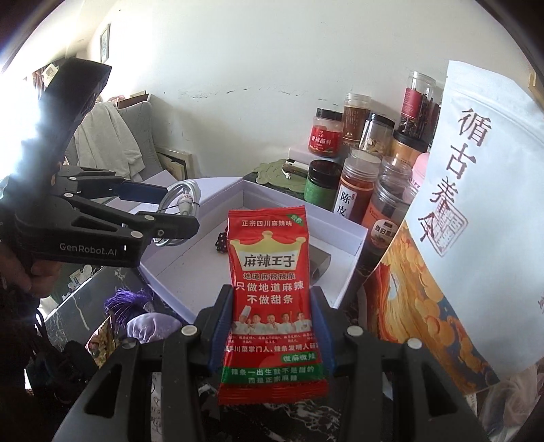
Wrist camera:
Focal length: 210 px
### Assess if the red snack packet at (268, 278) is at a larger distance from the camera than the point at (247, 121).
nope

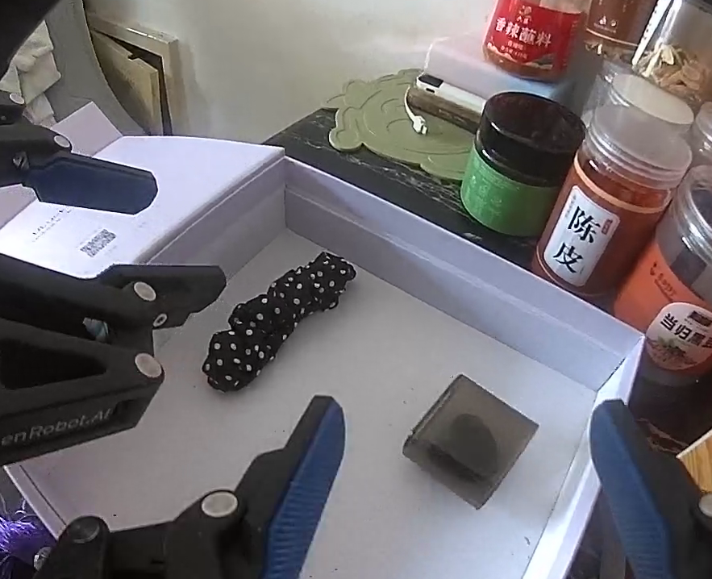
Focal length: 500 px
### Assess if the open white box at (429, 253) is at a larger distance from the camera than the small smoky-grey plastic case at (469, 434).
yep

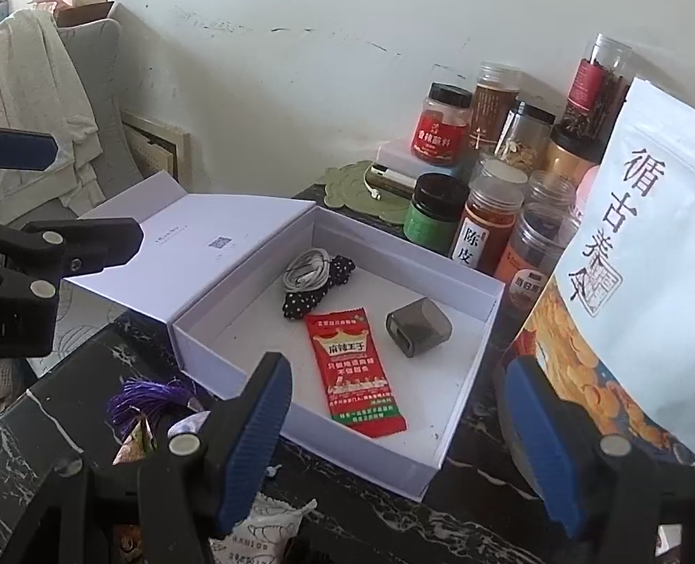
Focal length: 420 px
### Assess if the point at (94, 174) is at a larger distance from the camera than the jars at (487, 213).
yep

